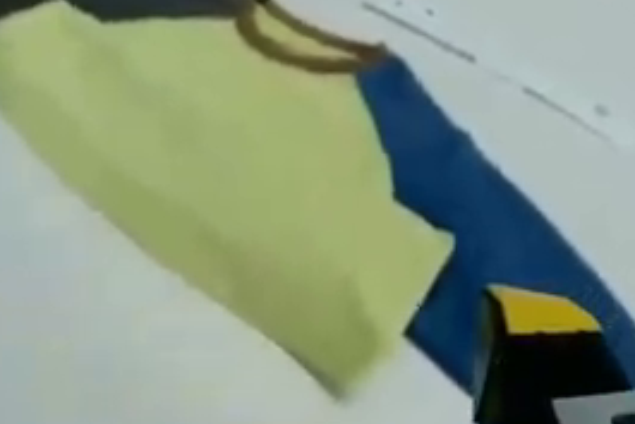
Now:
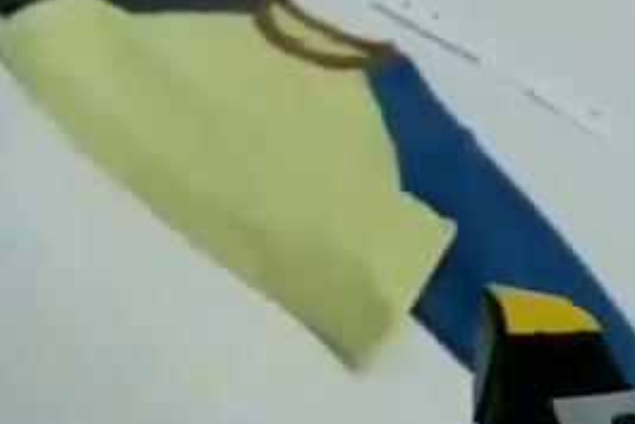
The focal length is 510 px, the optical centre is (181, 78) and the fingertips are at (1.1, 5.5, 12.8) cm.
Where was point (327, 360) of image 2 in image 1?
[312, 390]
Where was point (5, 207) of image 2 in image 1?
out of view
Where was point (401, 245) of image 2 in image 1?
[393, 260]
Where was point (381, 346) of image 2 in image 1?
[370, 372]
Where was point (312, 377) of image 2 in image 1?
[299, 403]
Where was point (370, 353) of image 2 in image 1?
[358, 380]
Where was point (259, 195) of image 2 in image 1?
[239, 209]
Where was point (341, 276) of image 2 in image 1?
[324, 292]
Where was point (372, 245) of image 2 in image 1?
[361, 260]
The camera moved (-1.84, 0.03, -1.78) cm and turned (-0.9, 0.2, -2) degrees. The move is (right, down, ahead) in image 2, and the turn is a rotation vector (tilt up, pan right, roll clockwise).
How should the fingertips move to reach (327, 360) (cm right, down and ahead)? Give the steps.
In image 1: (312, 390)
Lens distortion: too large to triangulate
Depth by eye ≈ 21.5 cm
Right of the camera ≈ 7.2 cm
Down from the camera ≈ 13.8 cm
Offset = (right, down, depth) − fingertips = (7.2, 13.8, 21.5) − (1.1, 5.5, 12.8) = (6.1, 8.3, 8.7) cm
Is that point where the fingertips would close? no
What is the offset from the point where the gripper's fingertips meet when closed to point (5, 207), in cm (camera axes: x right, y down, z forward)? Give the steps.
In image 1: out of view, so can't triangulate
Depth by eye ≈ 28.6 cm
Right of the camera ≈ -10.5 cm
Down from the camera ≈ 7.7 cm
Offset = (right, down, depth) − fingertips = (-10.5, 7.7, 28.6) − (1.1, 5.5, 12.8) = (-11.6, 2.2, 15.8) cm
Is that point where the fingertips would close? no
